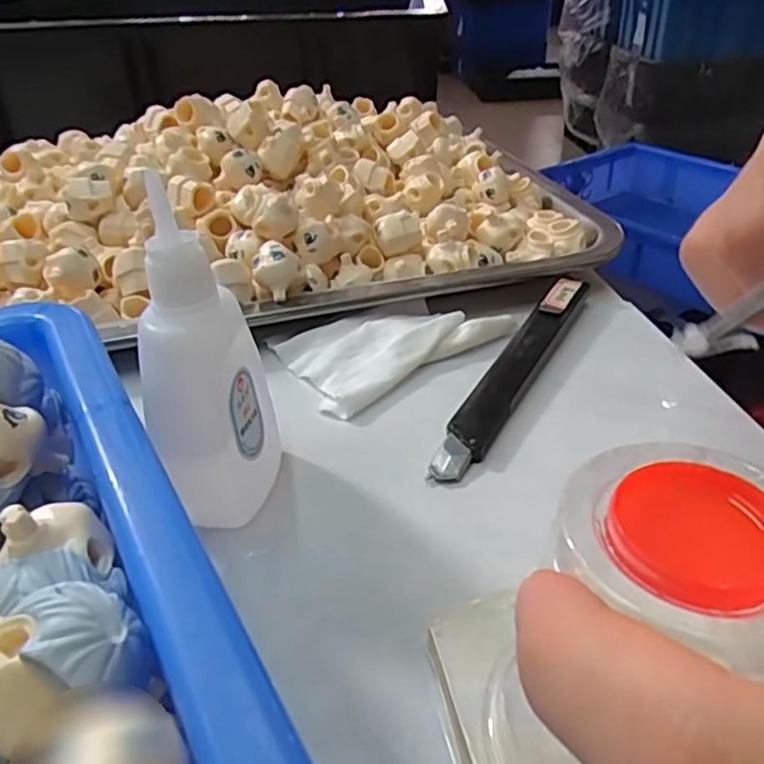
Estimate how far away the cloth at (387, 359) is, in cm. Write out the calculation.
Edge pixels: (321, 412), (507, 314)
Physical size across the view ≈ 8.6 cm
Size in the image = sqrt((507 - 321)^2 + (412 - 314)^2) = 210 px
Focal length ≈ 660 px
Distance = focal length * physical size / size in the image = 660 * 8.6 / 210 = 27.0 cm
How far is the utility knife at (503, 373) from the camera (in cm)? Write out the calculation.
Edge pixels: (575, 278), (436, 482)
Physical size across the view ≈ 9.3 cm
Size in the image = sqrt((575 - 436)^2 + (482 - 278)^2) = 247 px
Distance = focal length * physical size / size in the image = 660 * 9.3 / 247 = 24.9 cm
